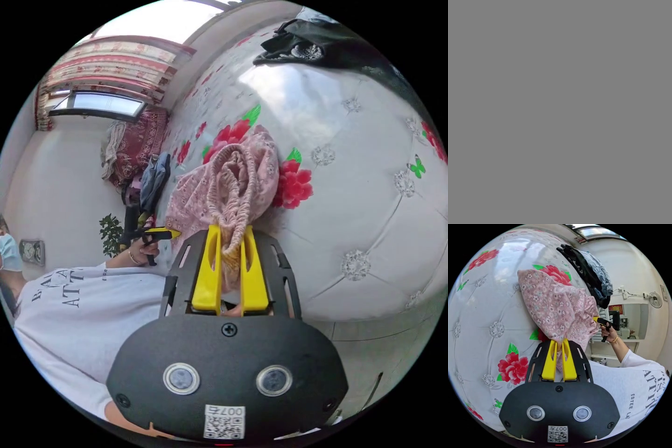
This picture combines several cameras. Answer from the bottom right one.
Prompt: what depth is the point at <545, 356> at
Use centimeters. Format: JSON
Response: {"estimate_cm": 8.1}

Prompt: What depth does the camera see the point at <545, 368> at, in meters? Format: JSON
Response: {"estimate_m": 0.067}

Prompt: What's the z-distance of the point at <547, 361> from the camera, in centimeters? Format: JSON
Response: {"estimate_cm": 7.5}

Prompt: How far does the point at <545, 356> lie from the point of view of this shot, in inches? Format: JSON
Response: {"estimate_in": 3.2}

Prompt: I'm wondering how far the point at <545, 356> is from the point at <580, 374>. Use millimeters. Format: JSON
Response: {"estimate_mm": 48}

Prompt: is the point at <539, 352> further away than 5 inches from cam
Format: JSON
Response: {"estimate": false}

